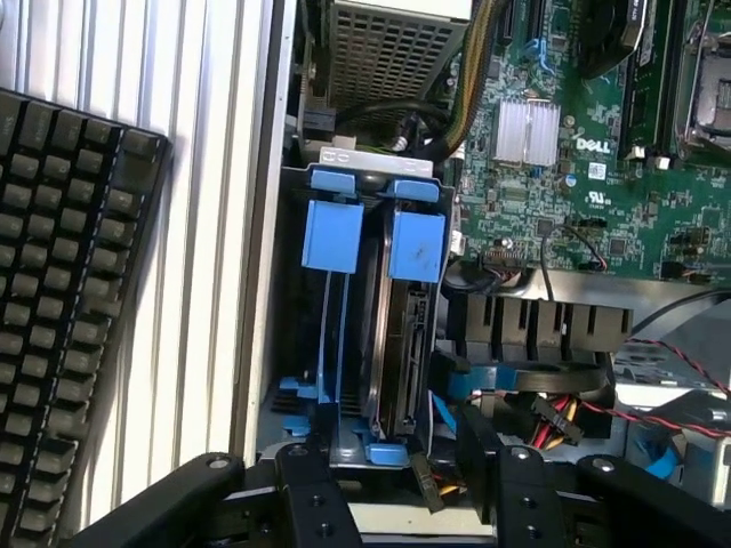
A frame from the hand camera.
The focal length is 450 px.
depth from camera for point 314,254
That's 17.4 cm.
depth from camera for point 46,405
That's 28.9 cm.
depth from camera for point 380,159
That's 17.5 cm.
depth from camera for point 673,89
That's 32.6 cm.
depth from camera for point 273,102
That's 15.7 cm.
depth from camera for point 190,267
That's 32.9 cm.
